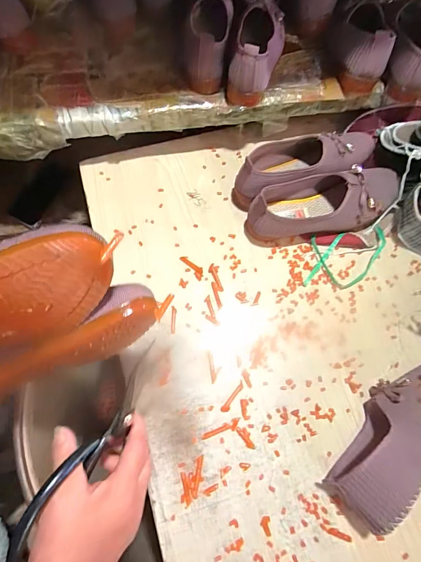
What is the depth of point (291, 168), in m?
0.507
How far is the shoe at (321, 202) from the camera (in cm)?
52.0
